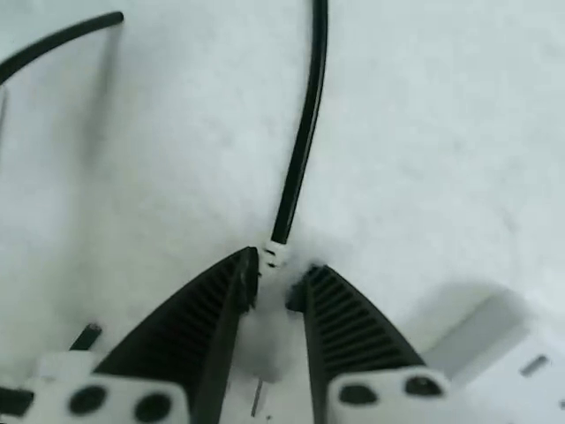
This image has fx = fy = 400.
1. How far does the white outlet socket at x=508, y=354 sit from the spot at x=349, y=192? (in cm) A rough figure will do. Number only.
5
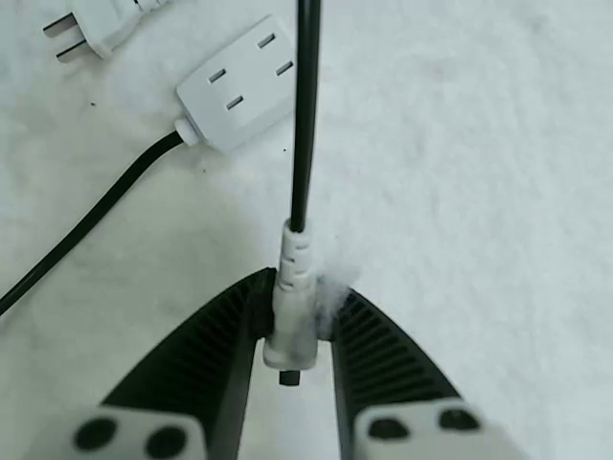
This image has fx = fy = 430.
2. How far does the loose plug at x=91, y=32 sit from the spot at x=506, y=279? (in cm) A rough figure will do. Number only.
19
